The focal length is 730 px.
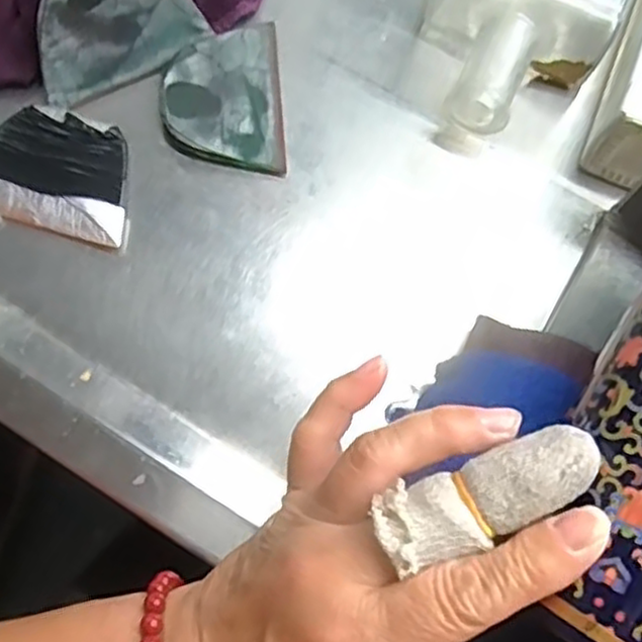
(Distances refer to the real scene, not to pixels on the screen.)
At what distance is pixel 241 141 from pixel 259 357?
10.8 cm

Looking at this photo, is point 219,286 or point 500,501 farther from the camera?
point 219,286

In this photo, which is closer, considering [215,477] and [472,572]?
[472,572]

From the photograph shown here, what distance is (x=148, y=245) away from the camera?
1.137 feet

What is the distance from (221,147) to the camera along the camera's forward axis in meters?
0.355

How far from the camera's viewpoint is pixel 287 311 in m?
0.339

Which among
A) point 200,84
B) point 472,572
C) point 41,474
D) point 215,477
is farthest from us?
point 41,474

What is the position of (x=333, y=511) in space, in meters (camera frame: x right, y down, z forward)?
(0.004, 0.060, 0.232)

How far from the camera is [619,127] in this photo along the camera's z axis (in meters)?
0.333

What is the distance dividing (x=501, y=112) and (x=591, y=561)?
0.215 m

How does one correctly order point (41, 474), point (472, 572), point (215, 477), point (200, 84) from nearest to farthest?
point (472, 572)
point (215, 477)
point (200, 84)
point (41, 474)

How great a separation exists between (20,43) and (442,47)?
0.214 meters

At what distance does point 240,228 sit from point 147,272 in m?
0.049

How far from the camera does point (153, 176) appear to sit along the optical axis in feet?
1.161

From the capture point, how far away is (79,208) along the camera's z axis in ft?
1.122

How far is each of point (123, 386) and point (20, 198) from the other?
105 mm

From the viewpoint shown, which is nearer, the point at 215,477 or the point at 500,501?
the point at 500,501

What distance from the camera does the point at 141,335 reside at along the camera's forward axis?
0.332 metres

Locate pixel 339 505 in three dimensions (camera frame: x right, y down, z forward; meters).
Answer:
(0.006, 0.058, 0.230)

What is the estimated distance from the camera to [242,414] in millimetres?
323

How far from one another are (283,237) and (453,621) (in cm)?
19.7

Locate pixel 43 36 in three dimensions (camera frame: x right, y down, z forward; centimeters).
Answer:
(-13.4, -13.7, 35.3)

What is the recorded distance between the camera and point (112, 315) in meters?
0.335
